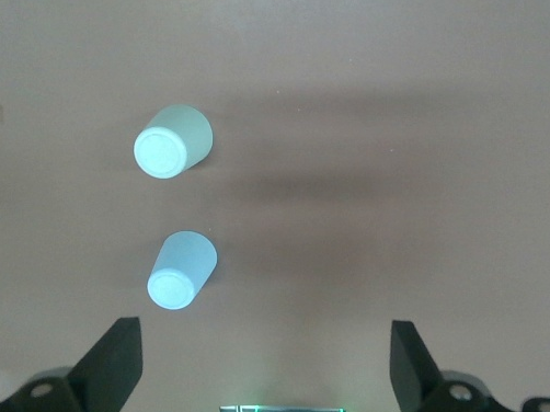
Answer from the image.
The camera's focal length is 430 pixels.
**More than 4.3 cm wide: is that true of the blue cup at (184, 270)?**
yep

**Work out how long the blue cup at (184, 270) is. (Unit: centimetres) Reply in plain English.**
The span of the blue cup at (184, 270) along its longest direction is 10.3 cm.

